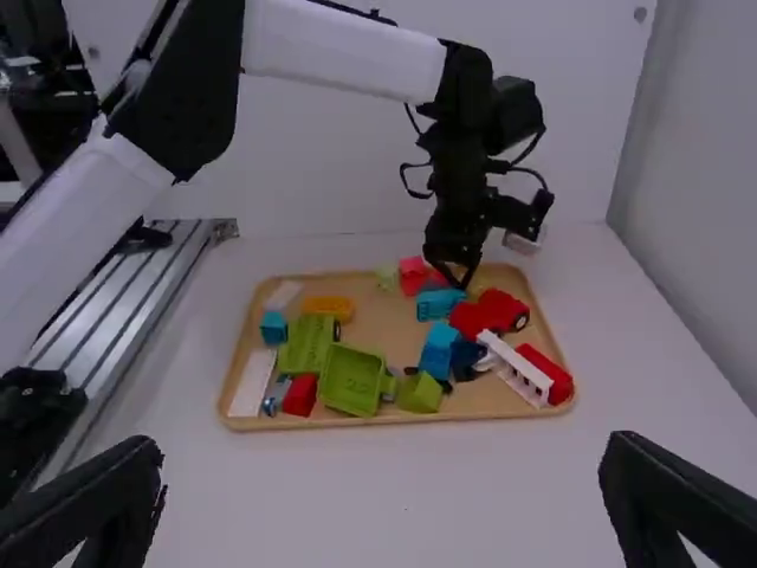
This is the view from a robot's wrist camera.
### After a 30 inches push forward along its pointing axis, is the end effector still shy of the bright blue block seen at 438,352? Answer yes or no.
no

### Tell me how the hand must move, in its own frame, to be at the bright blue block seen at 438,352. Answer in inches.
It's 2.4 inches to the right, 8.4 inches down and 14.2 inches forward in the gripper's frame.

